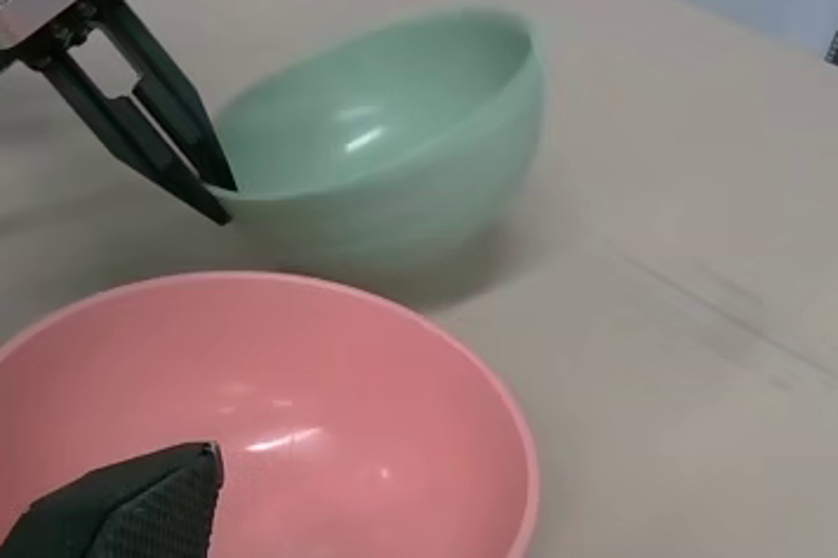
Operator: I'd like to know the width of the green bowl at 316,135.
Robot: around 0.117 metres
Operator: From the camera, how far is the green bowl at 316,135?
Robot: around 0.383 metres
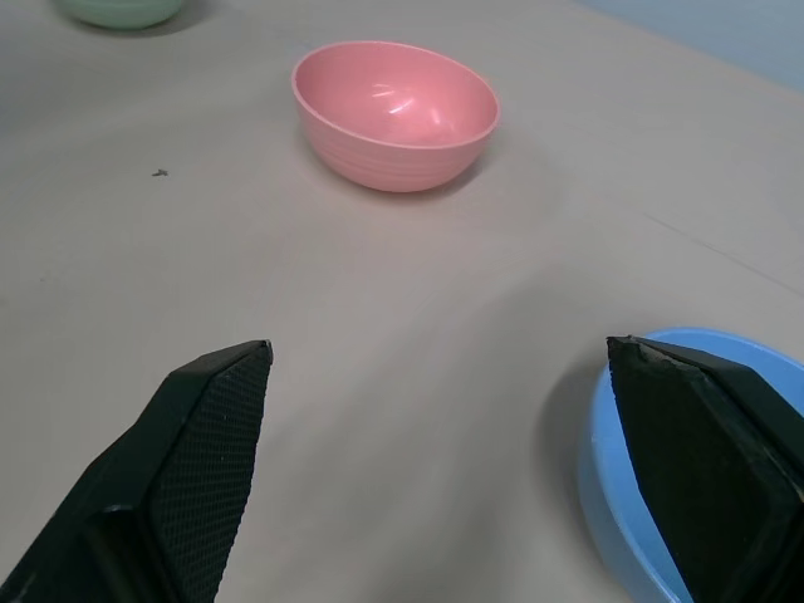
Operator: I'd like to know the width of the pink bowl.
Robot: around 0.128 metres
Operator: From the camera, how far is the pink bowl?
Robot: around 0.360 metres
